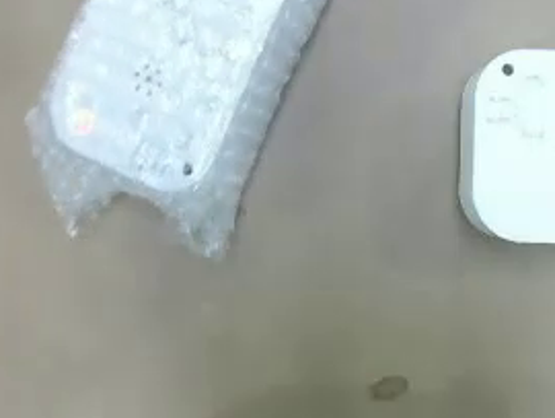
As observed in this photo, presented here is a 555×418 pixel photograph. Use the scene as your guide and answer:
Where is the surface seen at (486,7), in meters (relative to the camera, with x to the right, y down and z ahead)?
(0.087, -0.086, 0.299)

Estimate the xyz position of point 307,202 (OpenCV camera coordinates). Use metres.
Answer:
(0.012, -0.003, 0.313)

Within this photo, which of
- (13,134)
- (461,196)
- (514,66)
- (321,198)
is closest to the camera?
(514,66)

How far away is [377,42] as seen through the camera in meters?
0.307

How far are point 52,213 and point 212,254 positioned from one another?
0.079 meters

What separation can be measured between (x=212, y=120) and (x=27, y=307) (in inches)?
5.51

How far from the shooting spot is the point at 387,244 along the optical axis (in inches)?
12.14

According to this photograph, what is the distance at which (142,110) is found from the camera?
26.9 centimetres

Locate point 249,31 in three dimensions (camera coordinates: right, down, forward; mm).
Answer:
(-10, -64, 263)

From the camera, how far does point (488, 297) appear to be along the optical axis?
303mm

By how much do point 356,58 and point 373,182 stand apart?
2.07 inches

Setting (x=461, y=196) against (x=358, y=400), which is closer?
(x=461, y=196)

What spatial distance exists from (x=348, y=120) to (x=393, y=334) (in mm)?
92

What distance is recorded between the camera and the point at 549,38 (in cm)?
29.5

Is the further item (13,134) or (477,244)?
(13,134)

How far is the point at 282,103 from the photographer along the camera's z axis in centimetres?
31.3

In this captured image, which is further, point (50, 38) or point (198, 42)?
point (50, 38)

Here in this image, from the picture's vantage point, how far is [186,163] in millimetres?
268

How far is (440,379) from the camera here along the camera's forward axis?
30.7 centimetres

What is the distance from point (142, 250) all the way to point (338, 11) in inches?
5.26

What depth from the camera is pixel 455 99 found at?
0.303 meters

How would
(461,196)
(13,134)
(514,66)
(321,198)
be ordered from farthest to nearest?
(13,134) > (321,198) > (461,196) > (514,66)

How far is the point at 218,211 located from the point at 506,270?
0.122 metres
